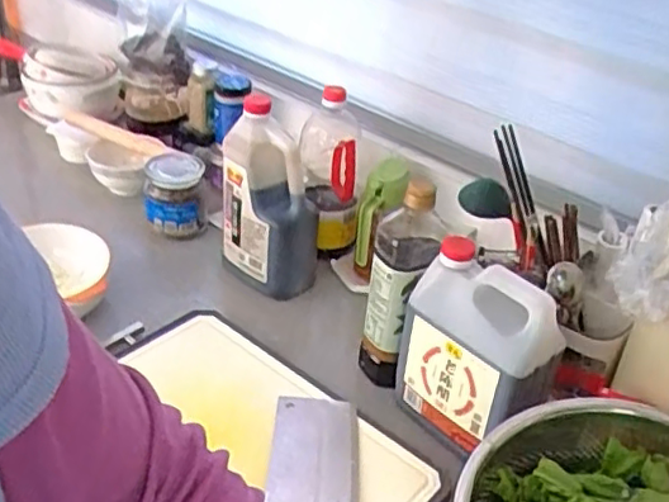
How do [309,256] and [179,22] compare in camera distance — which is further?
[179,22]

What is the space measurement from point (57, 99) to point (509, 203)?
83.8 cm

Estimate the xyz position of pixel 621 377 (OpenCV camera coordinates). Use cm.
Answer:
(32.1, 14.1, 80.2)

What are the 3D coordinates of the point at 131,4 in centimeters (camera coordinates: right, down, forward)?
(-33.8, -41.1, 123.0)

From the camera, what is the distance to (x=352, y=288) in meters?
1.08

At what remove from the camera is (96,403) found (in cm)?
30.1

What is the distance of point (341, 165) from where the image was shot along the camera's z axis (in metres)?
1.05

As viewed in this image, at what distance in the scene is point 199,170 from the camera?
1.13 meters

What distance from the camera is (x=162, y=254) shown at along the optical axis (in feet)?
3.86

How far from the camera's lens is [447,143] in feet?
3.38

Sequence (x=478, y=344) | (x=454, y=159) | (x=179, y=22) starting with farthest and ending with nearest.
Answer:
(x=179, y=22)
(x=454, y=159)
(x=478, y=344)

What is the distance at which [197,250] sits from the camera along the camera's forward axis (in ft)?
3.74

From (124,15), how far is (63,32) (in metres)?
0.24

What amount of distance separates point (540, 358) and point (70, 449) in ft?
1.82

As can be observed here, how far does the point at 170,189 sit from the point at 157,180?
22 mm

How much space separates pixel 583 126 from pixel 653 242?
28.3 cm

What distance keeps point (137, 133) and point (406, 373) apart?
2.157ft

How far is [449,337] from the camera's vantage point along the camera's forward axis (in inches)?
30.45

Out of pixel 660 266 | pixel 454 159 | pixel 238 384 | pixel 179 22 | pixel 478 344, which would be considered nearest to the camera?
pixel 660 266

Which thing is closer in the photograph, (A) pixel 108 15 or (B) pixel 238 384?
(B) pixel 238 384

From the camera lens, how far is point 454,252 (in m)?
0.78

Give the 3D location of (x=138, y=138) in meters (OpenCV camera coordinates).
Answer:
(-0.323, -0.186, 1.221)

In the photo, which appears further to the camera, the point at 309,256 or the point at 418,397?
the point at 309,256
